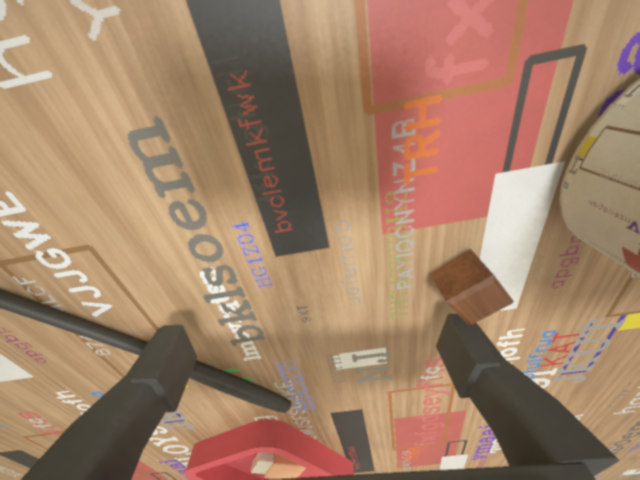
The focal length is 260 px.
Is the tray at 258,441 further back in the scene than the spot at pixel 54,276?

yes

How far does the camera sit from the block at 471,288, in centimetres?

Estimated at 8.9 cm.

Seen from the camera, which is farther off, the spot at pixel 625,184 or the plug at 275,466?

The plug at 275,466, I'd say.

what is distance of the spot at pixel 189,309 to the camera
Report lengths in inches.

It's 4.5 in away.

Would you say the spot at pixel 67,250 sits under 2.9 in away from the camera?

no

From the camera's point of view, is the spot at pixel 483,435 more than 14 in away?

no

